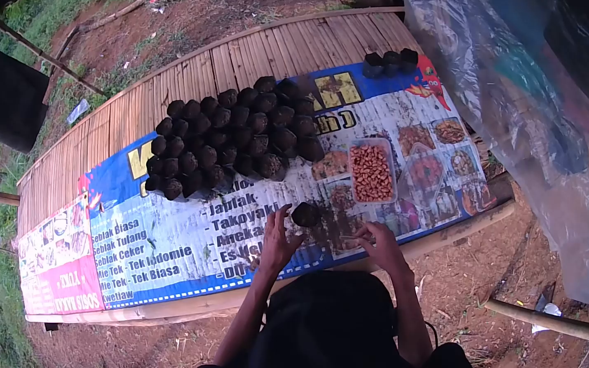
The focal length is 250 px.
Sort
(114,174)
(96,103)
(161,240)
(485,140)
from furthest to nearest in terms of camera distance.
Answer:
(96,103), (485,140), (114,174), (161,240)

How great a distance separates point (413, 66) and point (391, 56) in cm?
8.7

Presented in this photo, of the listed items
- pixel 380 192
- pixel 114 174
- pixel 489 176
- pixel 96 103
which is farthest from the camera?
pixel 96 103

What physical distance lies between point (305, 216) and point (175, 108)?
521 millimetres

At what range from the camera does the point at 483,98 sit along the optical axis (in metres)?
0.79

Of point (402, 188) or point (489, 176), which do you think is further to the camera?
point (489, 176)

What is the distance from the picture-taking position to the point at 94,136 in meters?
0.83

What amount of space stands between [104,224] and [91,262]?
170mm

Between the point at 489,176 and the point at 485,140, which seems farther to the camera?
the point at 489,176

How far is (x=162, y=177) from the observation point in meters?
0.65

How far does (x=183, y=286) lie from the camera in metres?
0.65

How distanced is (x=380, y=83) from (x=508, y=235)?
4.827ft

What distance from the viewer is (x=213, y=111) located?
67.5cm

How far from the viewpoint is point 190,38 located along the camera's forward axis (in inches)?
85.06

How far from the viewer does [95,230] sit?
718mm

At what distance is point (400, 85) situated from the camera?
0.71 m

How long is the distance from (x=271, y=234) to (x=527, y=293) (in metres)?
2.00

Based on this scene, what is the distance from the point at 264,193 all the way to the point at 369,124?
1.162ft

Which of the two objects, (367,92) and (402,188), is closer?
(402,188)

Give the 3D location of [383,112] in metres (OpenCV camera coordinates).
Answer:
(0.260, -0.213, 0.692)

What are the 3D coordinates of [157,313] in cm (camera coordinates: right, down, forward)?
(-43.6, 40.0, 63.7)

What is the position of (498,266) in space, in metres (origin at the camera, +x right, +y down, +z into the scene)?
(1.369, 0.511, 1.215)

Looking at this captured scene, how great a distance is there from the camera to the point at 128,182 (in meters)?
0.74
